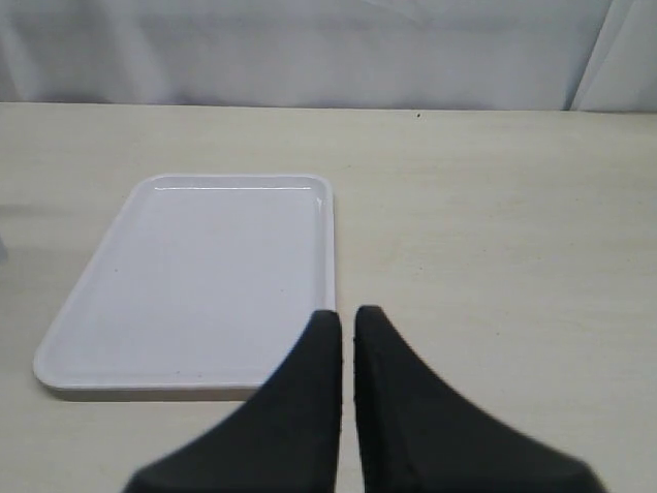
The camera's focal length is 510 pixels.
which one closer to camera, the tray located at <195, 279> or the surface at <102, 165>? -> the tray located at <195, 279>
Which is the more faraway one, the surface at <566, 363> or the surface at <545, 35>? -> the surface at <545, 35>
Camera-to-surface at <28, 83> range? -> approximately 72.7 cm
distance from the surface at <102, 165> to the surface at <139, 322>? -> approximately 27.4 cm
Please verify whether the lens is less than 61 cm from the surface at <139, 322>. Yes or no? -> yes
Which one is more distant from the lens: the surface at <180, 263> or the surface at <132, 99>? -> the surface at <132, 99>
